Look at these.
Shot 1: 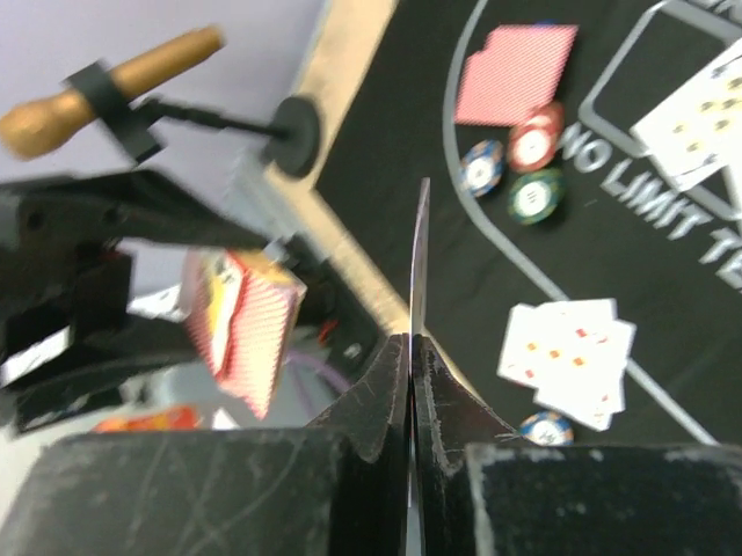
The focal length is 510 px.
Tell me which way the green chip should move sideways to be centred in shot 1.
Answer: left
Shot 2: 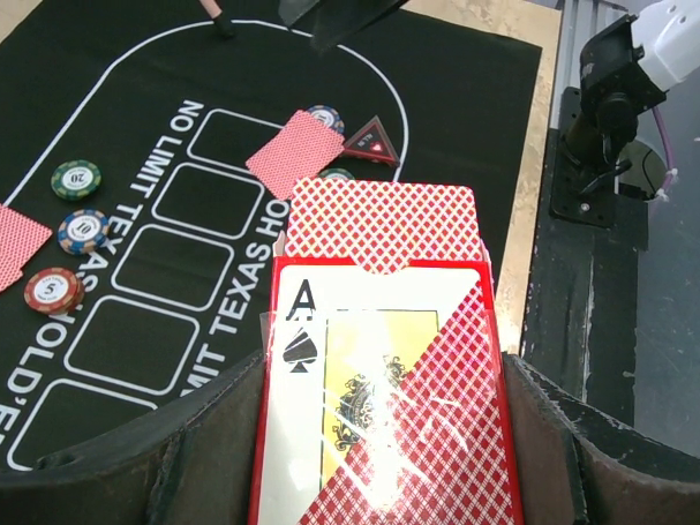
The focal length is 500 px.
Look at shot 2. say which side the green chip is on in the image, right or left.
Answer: left
